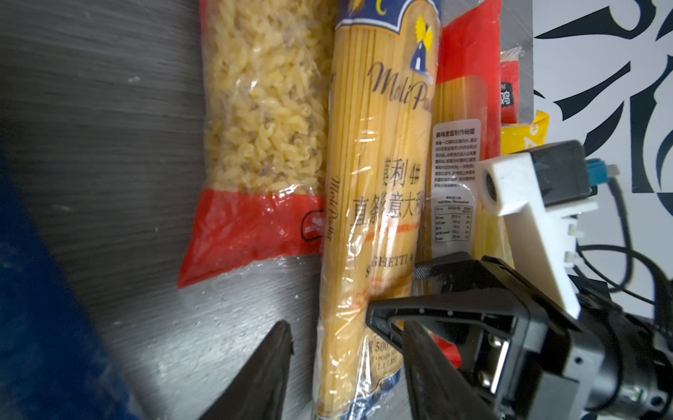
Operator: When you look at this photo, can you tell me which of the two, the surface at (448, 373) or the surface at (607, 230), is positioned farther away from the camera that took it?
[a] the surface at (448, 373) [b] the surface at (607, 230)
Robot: [b]
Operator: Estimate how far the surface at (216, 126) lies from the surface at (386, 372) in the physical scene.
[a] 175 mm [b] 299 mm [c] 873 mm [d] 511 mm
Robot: [a]
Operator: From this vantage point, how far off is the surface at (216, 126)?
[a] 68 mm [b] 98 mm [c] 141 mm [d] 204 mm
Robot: [b]
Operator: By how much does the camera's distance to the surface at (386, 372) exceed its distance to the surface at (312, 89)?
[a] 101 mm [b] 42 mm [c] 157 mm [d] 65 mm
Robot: [b]
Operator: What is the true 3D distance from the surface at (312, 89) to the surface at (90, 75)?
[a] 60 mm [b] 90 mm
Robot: [b]
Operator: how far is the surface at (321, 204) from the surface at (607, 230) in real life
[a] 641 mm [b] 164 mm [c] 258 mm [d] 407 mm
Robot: [a]
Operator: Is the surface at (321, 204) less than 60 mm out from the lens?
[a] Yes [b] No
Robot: [b]
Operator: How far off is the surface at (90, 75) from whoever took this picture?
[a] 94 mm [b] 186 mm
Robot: [a]
